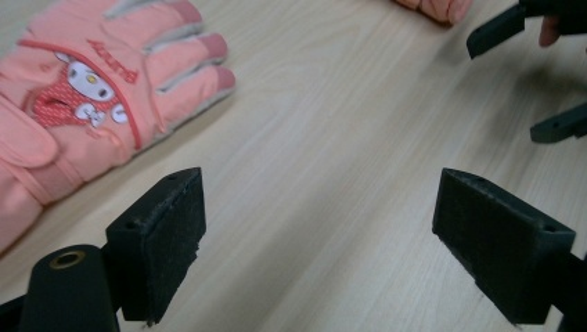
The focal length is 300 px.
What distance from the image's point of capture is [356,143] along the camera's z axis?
217 mm

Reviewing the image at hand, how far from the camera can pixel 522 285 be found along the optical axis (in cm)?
6.5

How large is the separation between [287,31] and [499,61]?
198mm

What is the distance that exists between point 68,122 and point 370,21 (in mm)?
257

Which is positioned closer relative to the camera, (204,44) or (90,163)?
(90,163)

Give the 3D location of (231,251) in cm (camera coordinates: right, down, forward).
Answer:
(-3.6, 4.9, 17.3)

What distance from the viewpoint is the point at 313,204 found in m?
0.192

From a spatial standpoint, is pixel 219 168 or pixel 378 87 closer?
pixel 219 168

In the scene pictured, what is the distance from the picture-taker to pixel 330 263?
17.6 centimetres

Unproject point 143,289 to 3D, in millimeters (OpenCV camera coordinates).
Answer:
(-32, 27, 64)

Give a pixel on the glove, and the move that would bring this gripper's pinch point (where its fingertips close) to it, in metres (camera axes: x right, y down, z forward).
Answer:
(75, 97), offset (-0.134, -0.047, 0.056)

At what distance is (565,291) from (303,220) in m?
0.134

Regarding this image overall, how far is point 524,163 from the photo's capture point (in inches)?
8.86

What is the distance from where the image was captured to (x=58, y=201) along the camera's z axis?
175mm

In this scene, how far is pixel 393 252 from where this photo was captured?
0.183 meters

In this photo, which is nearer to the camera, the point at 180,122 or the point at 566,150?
the point at 180,122

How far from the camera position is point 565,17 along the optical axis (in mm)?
211

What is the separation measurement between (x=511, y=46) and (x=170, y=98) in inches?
12.34
